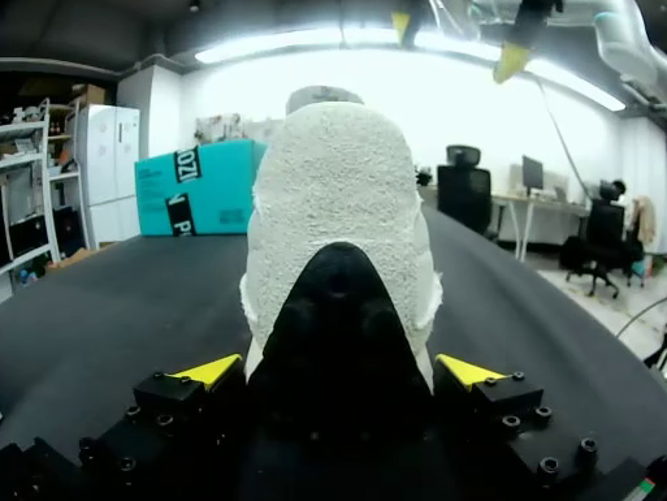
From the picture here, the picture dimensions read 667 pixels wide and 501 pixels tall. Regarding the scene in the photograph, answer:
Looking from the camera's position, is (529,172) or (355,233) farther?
(529,172)

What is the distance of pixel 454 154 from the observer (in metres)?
1.831

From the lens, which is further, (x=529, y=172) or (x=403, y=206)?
(x=529, y=172)

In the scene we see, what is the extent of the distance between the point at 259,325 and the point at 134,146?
353.9 cm

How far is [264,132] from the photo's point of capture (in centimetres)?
274.7

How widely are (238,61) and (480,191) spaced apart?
332.8 centimetres

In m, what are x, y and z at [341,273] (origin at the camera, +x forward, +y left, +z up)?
(0.077, -0.002, -0.007)

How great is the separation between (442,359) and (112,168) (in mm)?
3403

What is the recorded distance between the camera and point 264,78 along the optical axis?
9.567 feet

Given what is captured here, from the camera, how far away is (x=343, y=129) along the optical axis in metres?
0.084

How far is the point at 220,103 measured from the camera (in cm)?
304.2

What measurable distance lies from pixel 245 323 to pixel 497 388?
0.160m

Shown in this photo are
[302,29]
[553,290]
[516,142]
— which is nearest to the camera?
[553,290]

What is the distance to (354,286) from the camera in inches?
2.97

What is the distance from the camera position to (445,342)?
5.91 inches

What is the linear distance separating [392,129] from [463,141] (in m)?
3.361

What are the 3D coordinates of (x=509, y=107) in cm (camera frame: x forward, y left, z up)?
(260.0, -218.5, 184.5)

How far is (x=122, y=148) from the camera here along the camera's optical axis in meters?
2.289

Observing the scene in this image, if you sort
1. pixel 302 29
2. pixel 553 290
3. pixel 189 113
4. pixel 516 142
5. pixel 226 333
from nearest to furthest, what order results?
1. pixel 226 333
2. pixel 553 290
3. pixel 302 29
4. pixel 516 142
5. pixel 189 113

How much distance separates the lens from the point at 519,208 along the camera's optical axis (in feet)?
8.892

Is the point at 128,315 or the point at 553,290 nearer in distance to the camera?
the point at 128,315

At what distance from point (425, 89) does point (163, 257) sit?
3.339 m

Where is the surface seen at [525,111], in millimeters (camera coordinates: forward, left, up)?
(2567, -2455, 1846)
